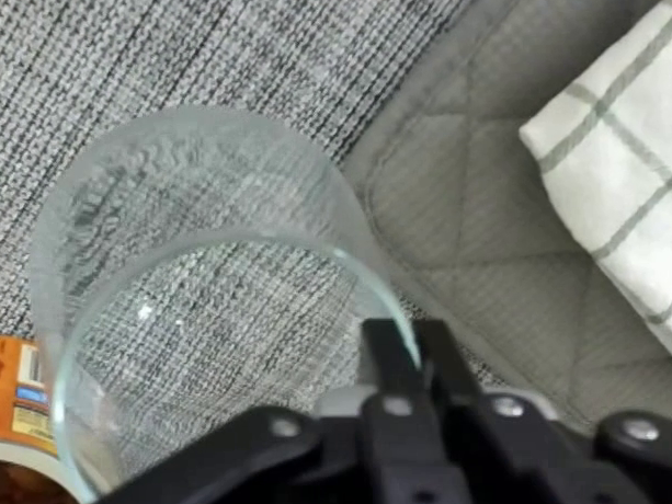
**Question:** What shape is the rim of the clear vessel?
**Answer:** Round

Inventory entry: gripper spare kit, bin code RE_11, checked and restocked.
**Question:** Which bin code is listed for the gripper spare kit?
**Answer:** The bin code is RE_11.

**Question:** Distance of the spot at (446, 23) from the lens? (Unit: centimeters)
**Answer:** 26.6 cm

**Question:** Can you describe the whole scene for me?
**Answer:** A clear glass vessel is at the black gripper's jaws, over a grey woven-textured surface. A grey quilted pad with a folded white and grey-green checked cloth on it is on the right. Part of an orange package shows at the lower left edge.

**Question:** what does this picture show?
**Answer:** It's a close view of a black gripper at the rim of a clear glass, with grey fabric, a quilted pad and a checked cloth around it.

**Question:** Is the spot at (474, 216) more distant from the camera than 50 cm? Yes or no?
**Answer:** No

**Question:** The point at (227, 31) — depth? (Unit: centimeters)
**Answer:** 24.6 cm

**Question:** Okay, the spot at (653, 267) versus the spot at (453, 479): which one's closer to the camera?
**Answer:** The spot at (453, 479)

